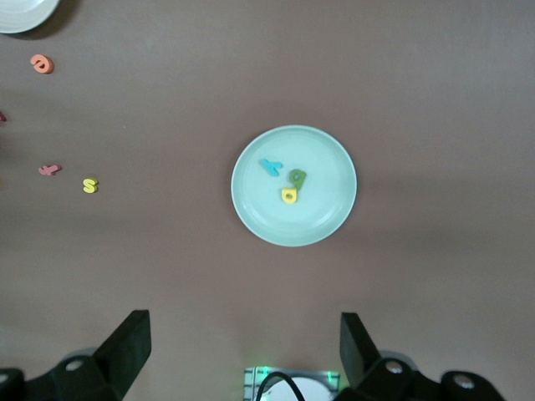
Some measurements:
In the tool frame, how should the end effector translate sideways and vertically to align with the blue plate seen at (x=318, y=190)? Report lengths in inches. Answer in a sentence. The in-plane displacement from the gripper axis to the blue plate seen at (x=318, y=190) amounts to 3.7 in to the right and 1.4 in up.
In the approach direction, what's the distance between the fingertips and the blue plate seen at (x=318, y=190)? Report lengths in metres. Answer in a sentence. The axial distance from the jaws to the blue plate seen at (x=318, y=190) is 0.372 m.
